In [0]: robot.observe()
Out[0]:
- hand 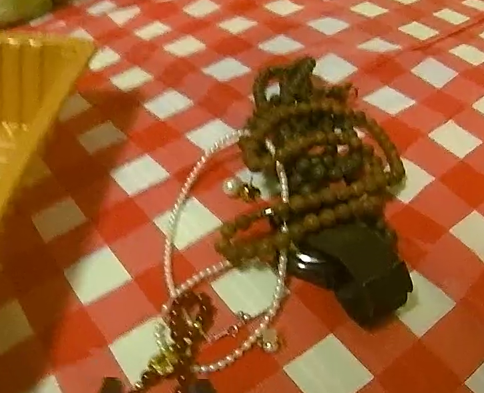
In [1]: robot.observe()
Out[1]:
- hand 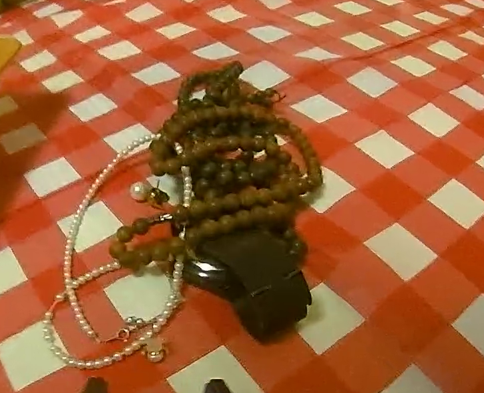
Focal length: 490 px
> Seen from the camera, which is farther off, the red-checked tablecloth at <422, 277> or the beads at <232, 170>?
the beads
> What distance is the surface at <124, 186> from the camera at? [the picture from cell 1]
26.8cm
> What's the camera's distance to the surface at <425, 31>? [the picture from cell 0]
39.3cm
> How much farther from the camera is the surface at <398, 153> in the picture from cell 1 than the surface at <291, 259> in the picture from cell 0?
5.6cm
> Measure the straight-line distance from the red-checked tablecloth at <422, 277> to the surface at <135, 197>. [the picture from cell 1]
14.9cm
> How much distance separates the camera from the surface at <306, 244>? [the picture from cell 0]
22.3cm
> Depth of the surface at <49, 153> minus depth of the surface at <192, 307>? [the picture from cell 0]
9.8cm
